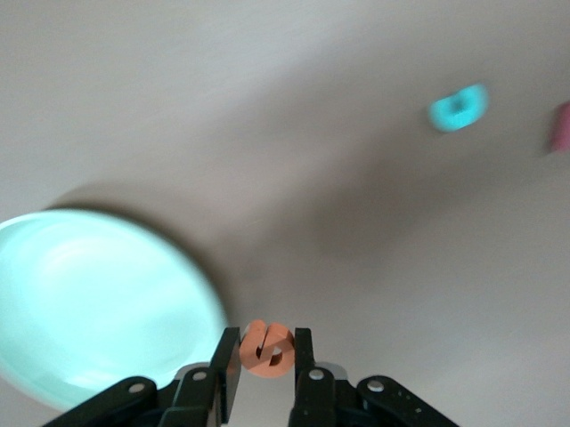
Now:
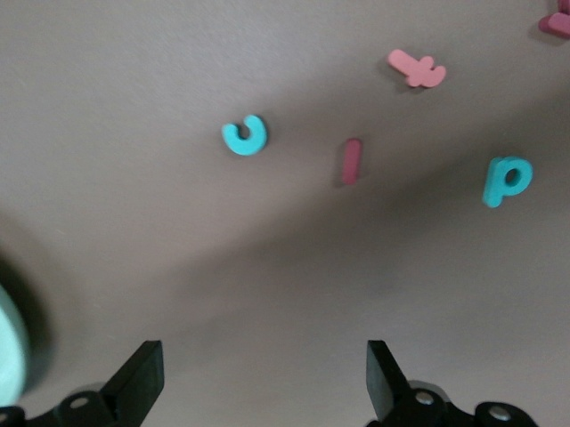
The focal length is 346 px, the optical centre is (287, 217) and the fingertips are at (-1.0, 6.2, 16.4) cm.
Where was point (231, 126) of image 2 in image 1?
[448, 99]
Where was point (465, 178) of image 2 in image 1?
out of view
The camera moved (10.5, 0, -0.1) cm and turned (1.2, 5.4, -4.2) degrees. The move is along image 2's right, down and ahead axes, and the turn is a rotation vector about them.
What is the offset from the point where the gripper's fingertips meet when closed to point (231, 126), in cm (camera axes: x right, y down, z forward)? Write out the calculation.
In image 1: (448, 99)
Lens distortion: small
Without the rotation = (448, 99) rotated by (-1.2, -5.4, 4.2) degrees = (416, 122)
Shift in x = 416 − 231 = 185 px
Pixels from centre = 416 − 287 = 129 px
Depth = (focal length × move right − pixels from centre × move ahead) ÷ shift = (346 × 10.5 − 129 × (-0.1)) ÷ 185 = (3633 − (-12.9)) ÷ 185 = 3645.9 ÷ 185 = 19.7 cm
Right of the camera = (x − centre x) × depth ÷ focal length = (231 − 287) × 19.7 ÷ 346 = -3.2 cm
Down from the camera = (y − centre y) × depth ÷ focal length = (126 − 217) × 19.7 ÷ 346 = -5.2 cm
Offset = (right, down, depth) − fingertips = (-3.2, -5.2, 19.7) − (-1.0, 6.2, 16.4) = (-2.2, -11.4, 3.3) cm
Between the fingers? no
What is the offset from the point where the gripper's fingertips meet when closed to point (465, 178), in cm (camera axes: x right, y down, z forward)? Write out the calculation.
In image 1: out of view, so can't triangulate
Depth by eye ≈ 22.4 cm
Right of the camera = (x − centre x) × depth ÷ focal length = (465 − 287) × 22.4 ÷ 346 = 11.5 cm
Down from the camera = (y − centre y) × depth ÷ focal length = (178 − 217) × 22.4 ÷ 346 = -2.5 cm
Offset = (right, down, depth) − fingertips = (11.5, -2.5, 22.4) − (-1.0, 6.2, 16.4) = (12.5, -8.7, 6.0) cm
Between the fingers? no
